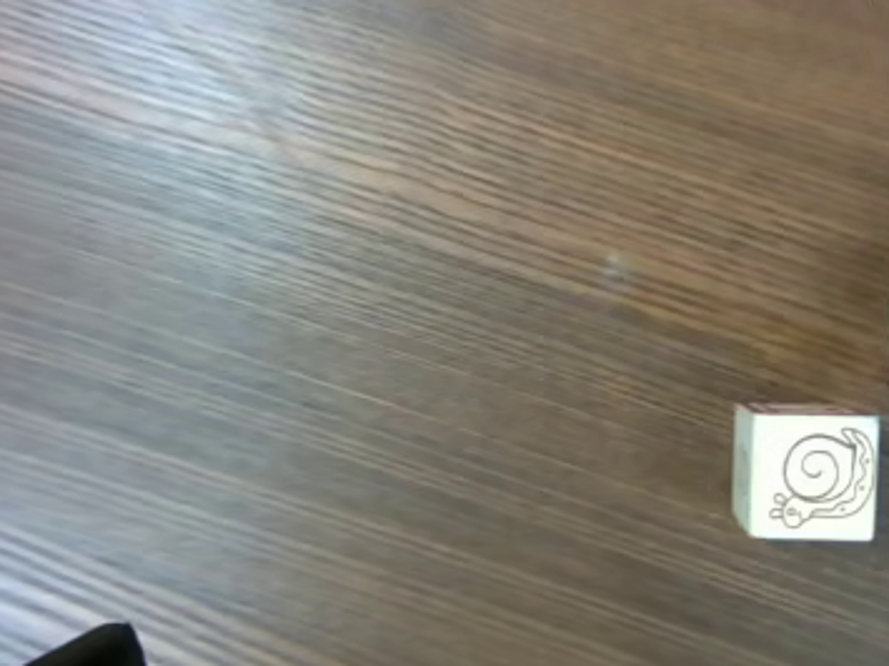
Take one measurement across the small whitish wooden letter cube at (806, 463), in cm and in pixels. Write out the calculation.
True span ≈ 3.2 cm
Edge pixels: (806, 406), (806, 539)
Span in pixels = 539 − 406 = 133 px
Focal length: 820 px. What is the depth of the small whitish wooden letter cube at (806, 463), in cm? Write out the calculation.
Depth = focal length × true span / span in pixels = 820 × 3.2 / 133 = 19.7 cm
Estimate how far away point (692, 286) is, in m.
0.222
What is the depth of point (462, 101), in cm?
22.4
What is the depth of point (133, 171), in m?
0.231
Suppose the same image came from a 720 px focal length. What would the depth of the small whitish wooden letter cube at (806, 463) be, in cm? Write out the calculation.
Depth = focal length × true span / span in pixels = 720 × 3.2 / 133 = 17.3 cm
